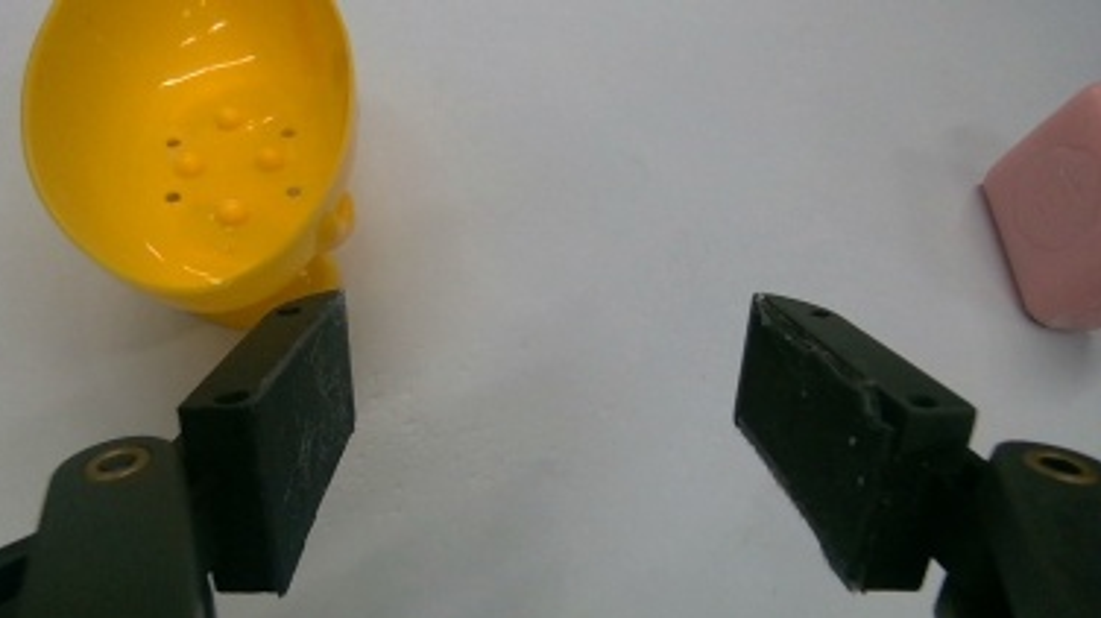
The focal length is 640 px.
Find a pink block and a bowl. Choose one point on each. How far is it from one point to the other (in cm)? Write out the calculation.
Pink block: pixel (1064, 206), depth ≈ 22.0 cm
Bowl: pixel (194, 147), depth ≈ 18.3 cm
Gap in the image plane ≈ 28.5 cm
Depth gap = 22.0 - 18.3 = 3.7 cm
Total distance = √(gap in the image plane² + depth gap²) = √(28.5² + 3.7²) = 28.7 cm
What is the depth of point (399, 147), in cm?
22.5
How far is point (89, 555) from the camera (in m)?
0.060
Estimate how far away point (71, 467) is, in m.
0.072
